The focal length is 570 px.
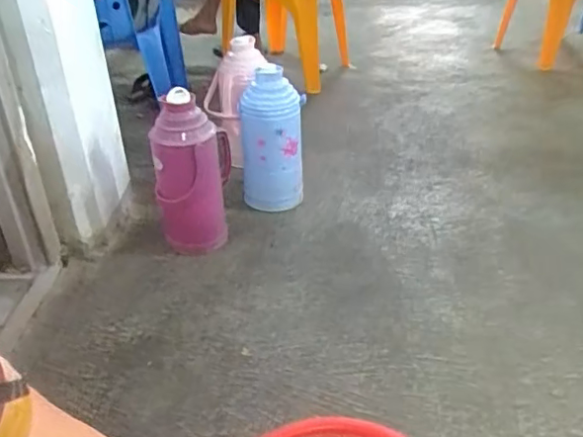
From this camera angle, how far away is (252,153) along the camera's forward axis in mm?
1531

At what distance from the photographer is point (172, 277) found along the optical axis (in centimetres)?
134.6

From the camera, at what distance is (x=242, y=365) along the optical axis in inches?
43.24

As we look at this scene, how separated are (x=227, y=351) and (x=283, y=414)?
7.28 inches

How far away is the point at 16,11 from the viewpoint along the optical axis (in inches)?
42.66

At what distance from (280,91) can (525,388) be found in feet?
2.785

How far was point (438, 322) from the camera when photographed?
1177 mm

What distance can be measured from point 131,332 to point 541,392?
788 millimetres

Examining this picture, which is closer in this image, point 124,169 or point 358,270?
point 358,270

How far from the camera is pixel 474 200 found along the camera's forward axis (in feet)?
5.141

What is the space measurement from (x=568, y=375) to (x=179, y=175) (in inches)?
35.22

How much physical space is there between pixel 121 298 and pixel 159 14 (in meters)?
0.925

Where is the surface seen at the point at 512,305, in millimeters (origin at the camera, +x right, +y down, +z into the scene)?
(469, 184, 1219)

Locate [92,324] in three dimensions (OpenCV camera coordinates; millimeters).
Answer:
(-416, 222, 1202)

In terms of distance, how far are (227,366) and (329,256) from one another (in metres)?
0.383

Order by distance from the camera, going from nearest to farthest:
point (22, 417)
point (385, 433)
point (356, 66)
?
point (22, 417)
point (385, 433)
point (356, 66)

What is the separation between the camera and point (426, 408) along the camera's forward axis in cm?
99.6

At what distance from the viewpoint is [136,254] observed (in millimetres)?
1426

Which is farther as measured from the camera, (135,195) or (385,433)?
(135,195)

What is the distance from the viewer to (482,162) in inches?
68.74

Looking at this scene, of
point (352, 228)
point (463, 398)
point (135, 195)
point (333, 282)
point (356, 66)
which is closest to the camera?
point (463, 398)

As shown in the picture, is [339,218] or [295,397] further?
[339,218]

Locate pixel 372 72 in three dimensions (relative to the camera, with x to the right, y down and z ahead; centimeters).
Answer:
(36.5, -66.0, 260.3)
